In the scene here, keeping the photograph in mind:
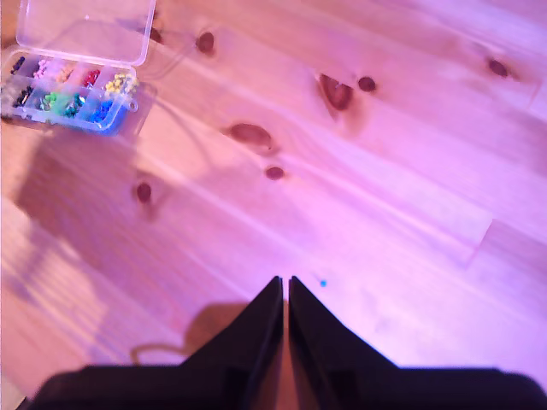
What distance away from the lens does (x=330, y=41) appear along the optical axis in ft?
1.12

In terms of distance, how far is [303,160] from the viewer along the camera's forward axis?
29.8 cm

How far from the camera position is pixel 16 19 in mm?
388

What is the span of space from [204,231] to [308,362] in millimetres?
201

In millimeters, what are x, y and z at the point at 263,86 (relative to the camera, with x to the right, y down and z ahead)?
(-13, -102, 329)

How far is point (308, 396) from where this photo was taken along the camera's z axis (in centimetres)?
9.4

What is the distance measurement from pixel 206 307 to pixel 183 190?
91 mm

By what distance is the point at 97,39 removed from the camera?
14.41 inches

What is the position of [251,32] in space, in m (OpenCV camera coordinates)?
(-0.025, -0.160, 0.353)

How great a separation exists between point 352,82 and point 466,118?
0.305ft

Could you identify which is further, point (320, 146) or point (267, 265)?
point (320, 146)

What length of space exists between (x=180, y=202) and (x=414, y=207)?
17.2 centimetres

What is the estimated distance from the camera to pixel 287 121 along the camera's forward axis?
0.31m

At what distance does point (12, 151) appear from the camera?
324 mm

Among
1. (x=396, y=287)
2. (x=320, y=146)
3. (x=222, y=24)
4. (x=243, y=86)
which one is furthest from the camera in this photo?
(x=222, y=24)

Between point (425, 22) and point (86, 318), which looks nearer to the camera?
point (86, 318)

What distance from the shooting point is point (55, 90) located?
1.096 feet

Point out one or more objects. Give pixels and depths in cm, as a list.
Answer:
- box (73, 86): 33.4 cm
